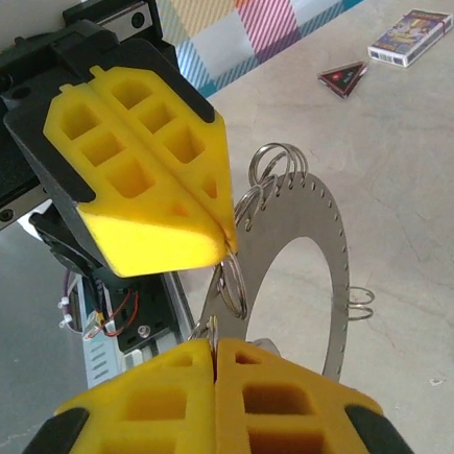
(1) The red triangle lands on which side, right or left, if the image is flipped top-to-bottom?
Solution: right
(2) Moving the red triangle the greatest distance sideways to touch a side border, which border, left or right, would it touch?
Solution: left
